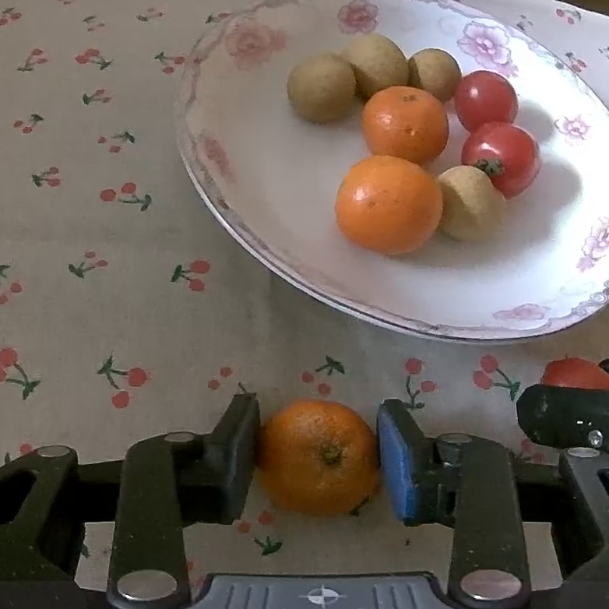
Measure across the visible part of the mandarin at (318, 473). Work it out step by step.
Physical span ≈ 2.9 cm
Edges: (315, 516), (325, 401)
Span in the image = sqrt((325 - 315)^2 + (516 - 401)^2) = 115 px
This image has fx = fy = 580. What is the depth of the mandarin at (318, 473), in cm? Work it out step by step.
Depth = focal length * physical span / span in the image = 580 * 2.9 / 115 = 14.6 cm
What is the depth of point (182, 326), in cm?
18.1
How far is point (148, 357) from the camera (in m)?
0.17
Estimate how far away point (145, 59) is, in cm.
24.5
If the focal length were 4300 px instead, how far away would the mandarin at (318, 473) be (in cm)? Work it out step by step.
Depth = focal length * physical span / span in the image = 4300 * 2.9 / 115 = 108.4 cm
